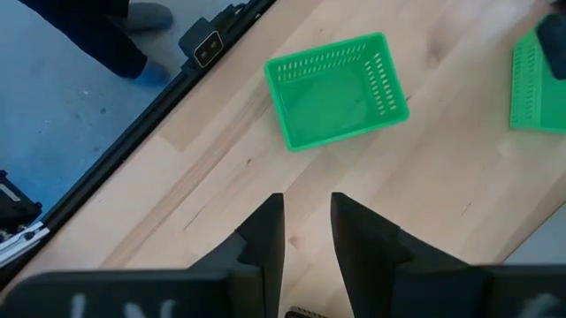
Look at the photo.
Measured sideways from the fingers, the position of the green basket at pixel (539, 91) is 329 mm to the right.
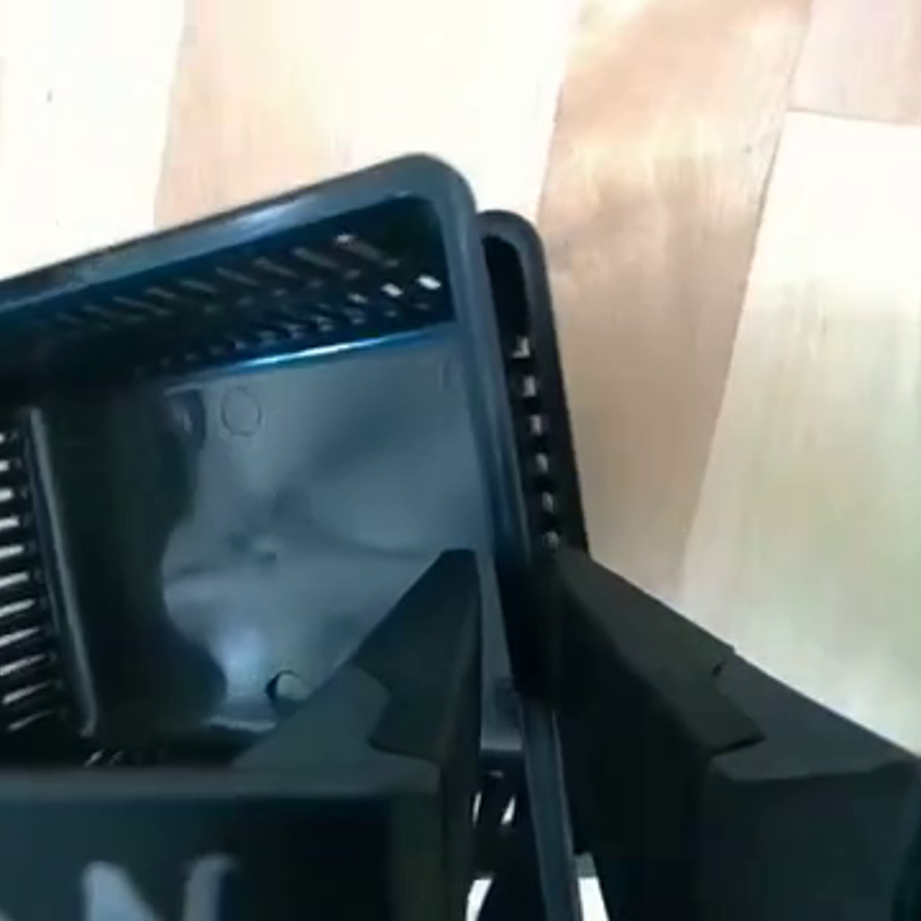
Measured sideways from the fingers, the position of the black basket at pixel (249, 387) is 50 mm to the left.
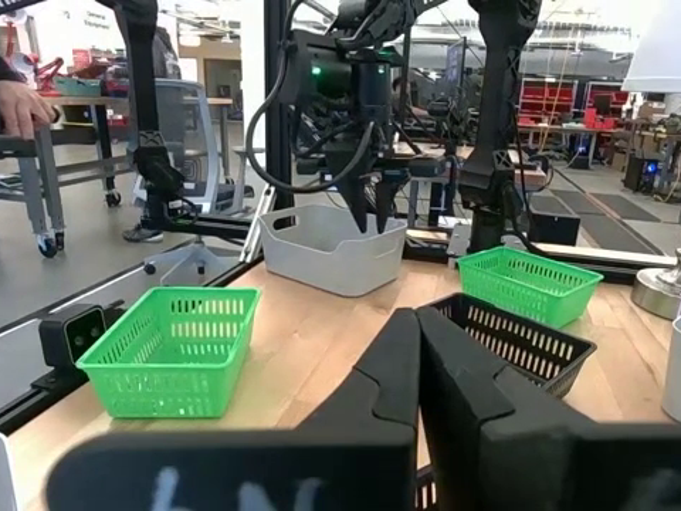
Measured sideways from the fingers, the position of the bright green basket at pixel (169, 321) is 226 mm to the left.
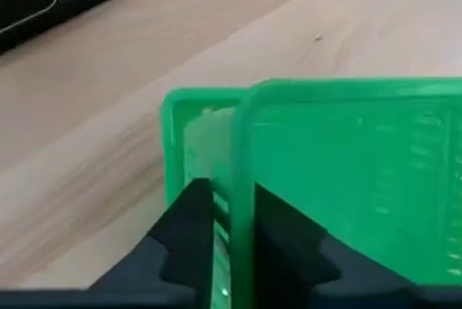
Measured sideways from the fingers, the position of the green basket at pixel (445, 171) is 86 mm to the right.
